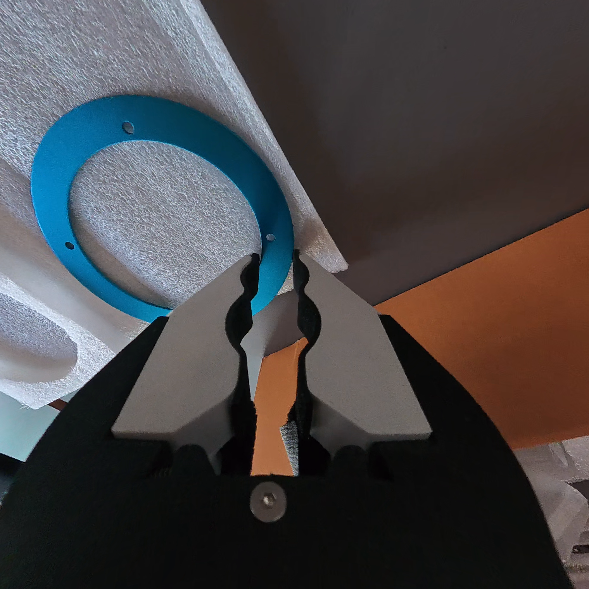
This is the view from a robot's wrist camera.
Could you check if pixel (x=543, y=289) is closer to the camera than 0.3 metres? yes
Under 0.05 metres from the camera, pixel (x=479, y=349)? no
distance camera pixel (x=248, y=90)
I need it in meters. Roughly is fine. 0.11 metres
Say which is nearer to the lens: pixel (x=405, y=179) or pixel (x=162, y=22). pixel (x=162, y=22)
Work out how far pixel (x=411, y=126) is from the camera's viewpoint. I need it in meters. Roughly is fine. 0.12 metres
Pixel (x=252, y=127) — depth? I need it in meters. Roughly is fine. 0.11 metres
